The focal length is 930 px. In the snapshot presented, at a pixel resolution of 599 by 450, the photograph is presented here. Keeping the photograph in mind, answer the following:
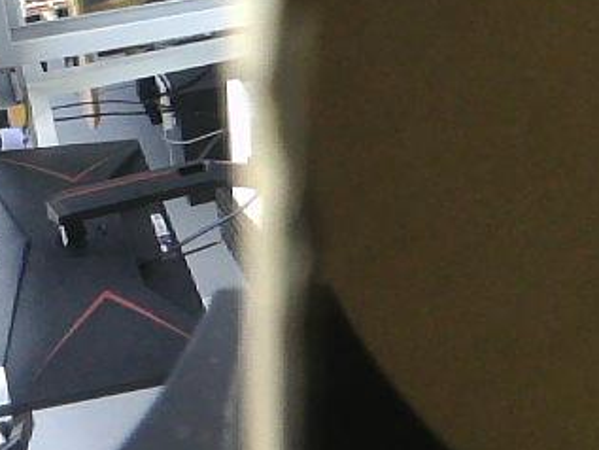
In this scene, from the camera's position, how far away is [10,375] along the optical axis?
1.32 m

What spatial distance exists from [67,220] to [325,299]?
4.645ft

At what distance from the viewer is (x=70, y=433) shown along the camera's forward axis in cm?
239.2

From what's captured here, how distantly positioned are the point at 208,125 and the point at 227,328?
2.10 m

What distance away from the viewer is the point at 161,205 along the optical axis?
1.58m

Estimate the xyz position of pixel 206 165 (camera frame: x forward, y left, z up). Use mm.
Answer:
(1638, 163, 104)

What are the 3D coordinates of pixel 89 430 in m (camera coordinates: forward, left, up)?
(2.405, 0.524, -0.507)

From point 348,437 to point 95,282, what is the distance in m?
1.41

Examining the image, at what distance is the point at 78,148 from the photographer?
1.73 meters

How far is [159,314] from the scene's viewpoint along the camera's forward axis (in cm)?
141.2

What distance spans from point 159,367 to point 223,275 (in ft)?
1.18

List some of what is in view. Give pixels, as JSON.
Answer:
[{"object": "board", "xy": [575, 84]}]

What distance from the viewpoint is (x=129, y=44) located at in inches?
73.78

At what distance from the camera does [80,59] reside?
1.90 m

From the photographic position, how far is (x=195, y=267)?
160.8 centimetres
